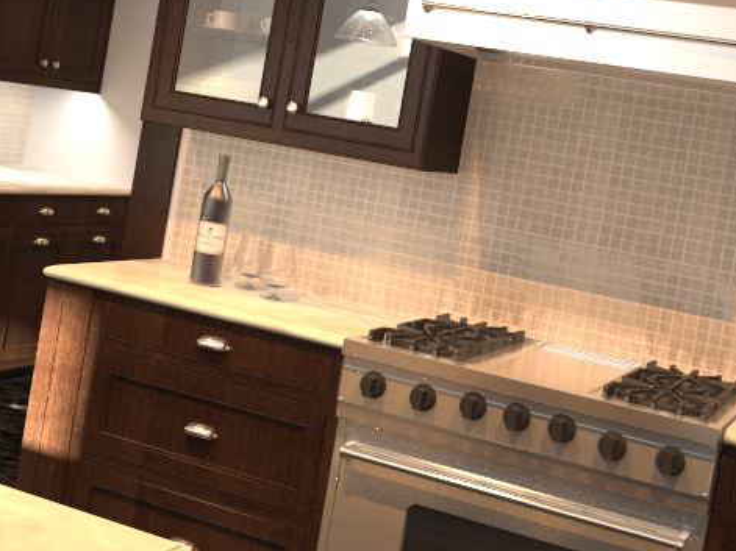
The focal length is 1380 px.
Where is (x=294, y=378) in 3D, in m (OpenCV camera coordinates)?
(-0.19, 0.26, 3.54)

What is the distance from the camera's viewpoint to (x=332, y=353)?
11.5 feet

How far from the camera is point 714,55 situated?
311 cm

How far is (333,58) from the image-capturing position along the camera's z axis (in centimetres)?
380

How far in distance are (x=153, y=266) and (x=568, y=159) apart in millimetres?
1268

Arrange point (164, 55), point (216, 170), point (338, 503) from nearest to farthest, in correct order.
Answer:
point (338, 503), point (164, 55), point (216, 170)

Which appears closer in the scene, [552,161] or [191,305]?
[191,305]

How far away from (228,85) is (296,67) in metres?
0.22

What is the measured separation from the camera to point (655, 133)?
3.76 meters

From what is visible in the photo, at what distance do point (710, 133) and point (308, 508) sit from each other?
1447 millimetres

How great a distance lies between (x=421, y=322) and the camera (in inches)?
148

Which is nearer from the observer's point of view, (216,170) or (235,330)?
(235,330)

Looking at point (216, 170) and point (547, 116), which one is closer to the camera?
point (547, 116)

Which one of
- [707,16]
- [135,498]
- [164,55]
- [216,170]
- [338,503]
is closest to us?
[707,16]

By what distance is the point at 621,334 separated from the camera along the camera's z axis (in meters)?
3.83

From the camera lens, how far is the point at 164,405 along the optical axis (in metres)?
3.71

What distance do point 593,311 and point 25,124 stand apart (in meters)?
3.96

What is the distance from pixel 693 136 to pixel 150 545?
2.42 m

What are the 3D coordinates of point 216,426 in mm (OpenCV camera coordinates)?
(-397, 392, 3647)

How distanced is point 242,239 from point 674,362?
1245 mm

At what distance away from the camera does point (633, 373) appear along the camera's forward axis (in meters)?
3.50

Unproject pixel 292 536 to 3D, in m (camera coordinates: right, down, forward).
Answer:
(-0.19, 0.65, 3.56)

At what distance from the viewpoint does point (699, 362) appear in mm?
3752
